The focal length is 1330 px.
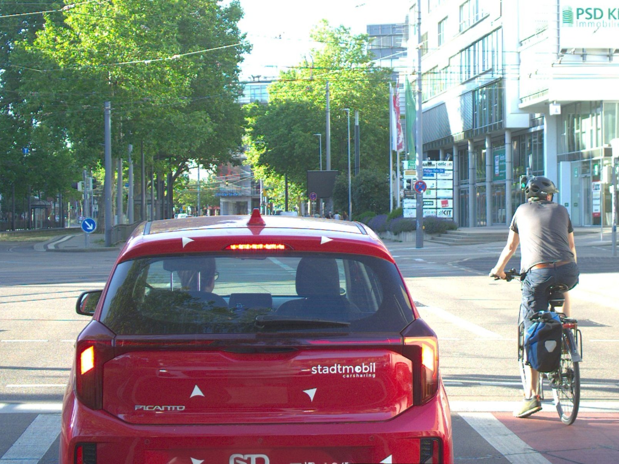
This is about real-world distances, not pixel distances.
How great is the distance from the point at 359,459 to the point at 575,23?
207ft

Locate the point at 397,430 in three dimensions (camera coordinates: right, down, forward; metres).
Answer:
(0.34, 0.77, 5.17)

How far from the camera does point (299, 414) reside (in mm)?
5121

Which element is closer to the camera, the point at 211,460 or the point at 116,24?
the point at 211,460

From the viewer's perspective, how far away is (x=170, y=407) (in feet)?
16.8

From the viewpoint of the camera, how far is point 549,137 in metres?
79.6

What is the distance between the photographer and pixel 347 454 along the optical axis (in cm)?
509

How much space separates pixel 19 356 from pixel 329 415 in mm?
9175

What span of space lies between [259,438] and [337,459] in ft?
1.02

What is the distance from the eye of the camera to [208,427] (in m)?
5.09

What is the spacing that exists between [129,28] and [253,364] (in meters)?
58.7

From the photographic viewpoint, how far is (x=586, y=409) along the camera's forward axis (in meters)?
9.20

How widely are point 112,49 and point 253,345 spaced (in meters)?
63.7

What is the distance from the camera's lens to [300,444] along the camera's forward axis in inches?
200

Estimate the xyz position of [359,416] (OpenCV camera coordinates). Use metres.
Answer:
(0.19, 0.71, 5.14)

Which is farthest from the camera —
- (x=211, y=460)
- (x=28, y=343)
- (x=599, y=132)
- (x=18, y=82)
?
(x=18, y=82)

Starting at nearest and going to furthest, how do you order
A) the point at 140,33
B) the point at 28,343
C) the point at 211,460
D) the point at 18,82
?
the point at 211,460 < the point at 28,343 < the point at 140,33 < the point at 18,82

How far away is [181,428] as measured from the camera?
16.9 feet

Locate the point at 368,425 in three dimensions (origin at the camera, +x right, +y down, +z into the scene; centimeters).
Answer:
(23, 75, 516)

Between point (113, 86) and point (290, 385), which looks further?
point (113, 86)

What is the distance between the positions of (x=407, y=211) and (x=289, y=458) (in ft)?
224

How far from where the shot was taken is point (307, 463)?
503 centimetres
